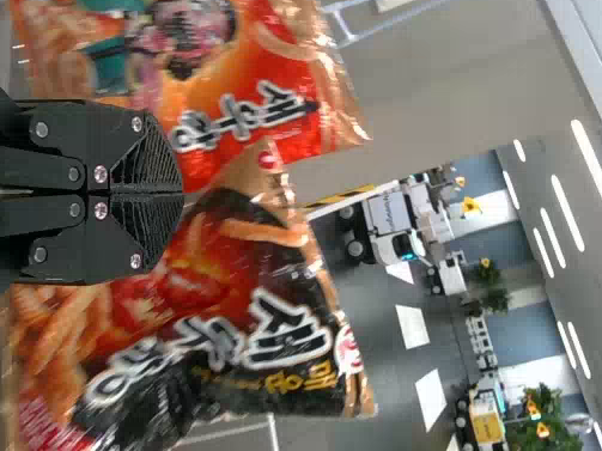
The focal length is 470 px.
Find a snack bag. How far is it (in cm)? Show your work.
Pixel: (235, 327)
Endpoints: (10, 352), (326, 275)
Span in the image = √((326 − 10)² + (352 − 275)²) = 325 px
Physical span ≈ 16.0 cm
Depth = focal length × physical span ÷ span in the image = 470 × 16.0 ÷ 325 = 23.1 cm
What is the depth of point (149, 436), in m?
0.25
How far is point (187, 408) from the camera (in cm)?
26.4
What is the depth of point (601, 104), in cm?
28.0
